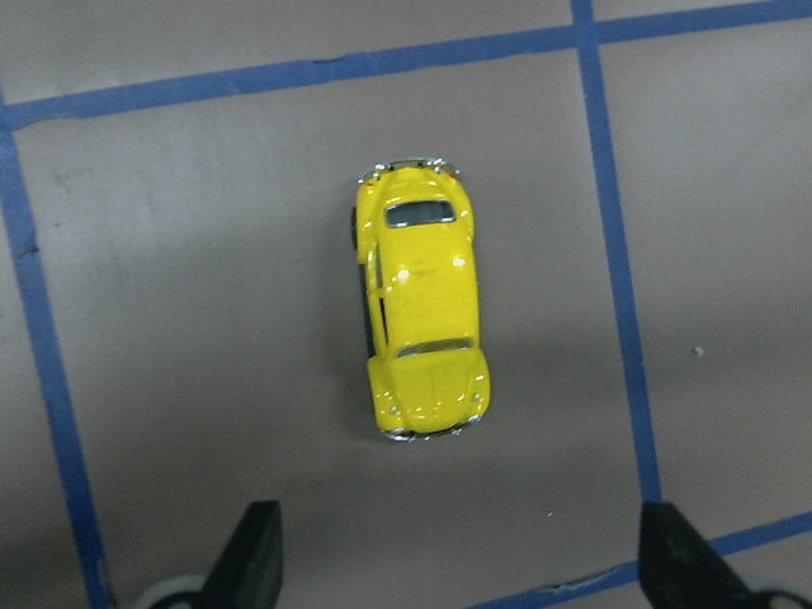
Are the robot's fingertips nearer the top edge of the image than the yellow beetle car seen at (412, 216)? no
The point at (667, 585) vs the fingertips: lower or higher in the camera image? lower
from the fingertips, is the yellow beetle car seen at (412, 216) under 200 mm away yes
